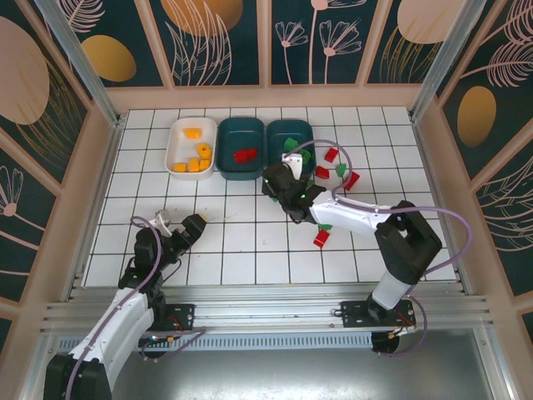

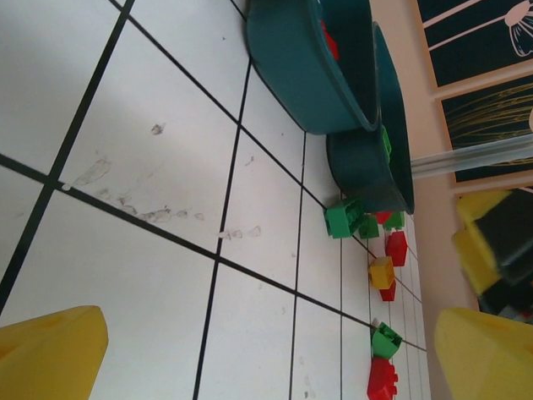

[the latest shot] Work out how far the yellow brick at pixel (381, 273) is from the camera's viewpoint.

roughly 439mm

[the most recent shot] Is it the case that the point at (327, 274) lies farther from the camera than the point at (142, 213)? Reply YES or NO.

YES

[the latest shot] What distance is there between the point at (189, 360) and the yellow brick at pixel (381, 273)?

roughly 331mm

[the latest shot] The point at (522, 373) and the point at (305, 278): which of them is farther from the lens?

the point at (305, 278)

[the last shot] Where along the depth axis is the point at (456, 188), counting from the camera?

roughly 874mm

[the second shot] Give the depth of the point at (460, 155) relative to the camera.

roughly 879mm

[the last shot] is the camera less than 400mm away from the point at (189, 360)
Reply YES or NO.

YES

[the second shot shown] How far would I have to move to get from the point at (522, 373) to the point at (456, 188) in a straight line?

roughly 928mm

